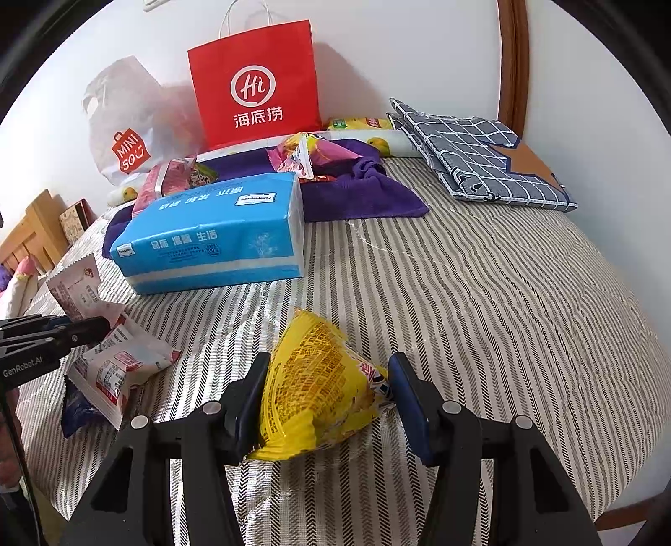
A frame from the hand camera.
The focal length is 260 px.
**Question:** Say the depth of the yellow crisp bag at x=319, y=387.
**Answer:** Approx. 8.3 cm

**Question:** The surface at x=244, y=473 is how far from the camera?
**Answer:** Approx. 9.6 cm

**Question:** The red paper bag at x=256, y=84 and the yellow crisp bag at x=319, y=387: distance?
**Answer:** Approx. 48.6 cm

